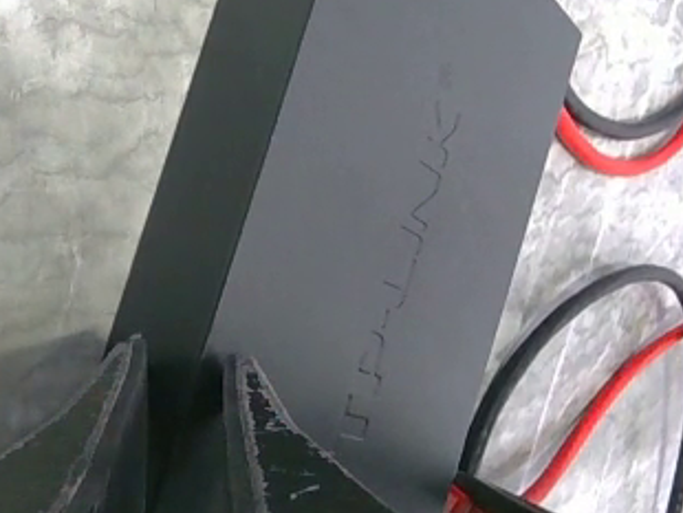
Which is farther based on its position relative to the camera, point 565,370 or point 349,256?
point 565,370

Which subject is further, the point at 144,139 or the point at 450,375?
the point at 450,375

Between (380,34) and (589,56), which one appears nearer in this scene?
(380,34)

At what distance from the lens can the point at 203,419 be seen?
145 millimetres

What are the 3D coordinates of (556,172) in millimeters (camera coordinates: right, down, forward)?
(69, -27, 293)

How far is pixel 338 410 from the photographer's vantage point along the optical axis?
0.175m

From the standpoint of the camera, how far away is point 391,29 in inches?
6.60

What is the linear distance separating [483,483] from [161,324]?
0.410 ft

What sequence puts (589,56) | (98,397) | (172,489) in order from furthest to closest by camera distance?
(589,56) → (172,489) → (98,397)

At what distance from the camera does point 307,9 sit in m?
0.150

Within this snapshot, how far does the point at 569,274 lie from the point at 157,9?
0.657ft

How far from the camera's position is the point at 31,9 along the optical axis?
13.5 centimetres

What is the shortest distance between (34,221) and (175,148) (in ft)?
0.106

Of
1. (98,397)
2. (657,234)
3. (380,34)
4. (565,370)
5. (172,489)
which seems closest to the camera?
(98,397)

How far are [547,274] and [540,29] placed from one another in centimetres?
10.8

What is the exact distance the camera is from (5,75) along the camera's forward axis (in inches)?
5.25

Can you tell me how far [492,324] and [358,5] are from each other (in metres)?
0.094

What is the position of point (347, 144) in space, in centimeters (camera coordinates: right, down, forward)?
(0.1, -2.1, 16.3)

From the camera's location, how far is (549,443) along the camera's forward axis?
32.5 centimetres

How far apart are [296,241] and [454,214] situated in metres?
0.052

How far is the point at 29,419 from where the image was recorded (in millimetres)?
147

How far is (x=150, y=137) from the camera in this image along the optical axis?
0.159 metres

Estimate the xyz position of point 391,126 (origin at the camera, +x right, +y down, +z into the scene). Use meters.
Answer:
(0.009, -0.025, 0.172)
